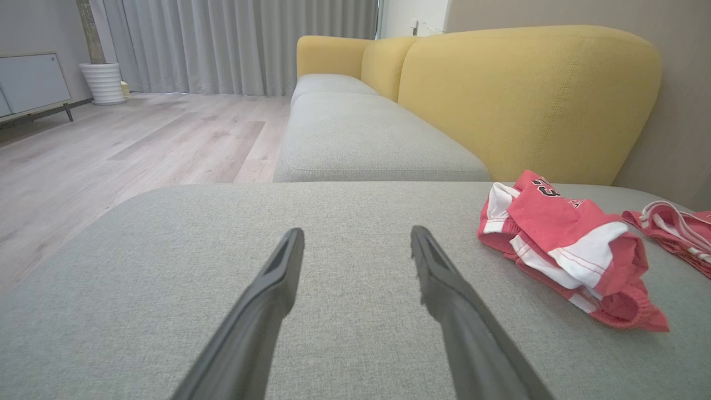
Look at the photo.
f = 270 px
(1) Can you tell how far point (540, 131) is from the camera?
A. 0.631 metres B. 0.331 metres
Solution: A. 0.631 metres
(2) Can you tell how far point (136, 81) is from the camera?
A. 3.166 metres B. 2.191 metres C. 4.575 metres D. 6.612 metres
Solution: A. 3.166 metres
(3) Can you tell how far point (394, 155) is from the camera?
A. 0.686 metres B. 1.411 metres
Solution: A. 0.686 metres
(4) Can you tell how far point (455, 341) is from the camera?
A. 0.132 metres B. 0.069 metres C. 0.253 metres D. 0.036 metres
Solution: B. 0.069 metres
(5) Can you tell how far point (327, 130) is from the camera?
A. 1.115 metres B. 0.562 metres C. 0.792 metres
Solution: C. 0.792 metres
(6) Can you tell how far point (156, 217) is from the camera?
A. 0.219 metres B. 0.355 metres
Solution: B. 0.355 metres
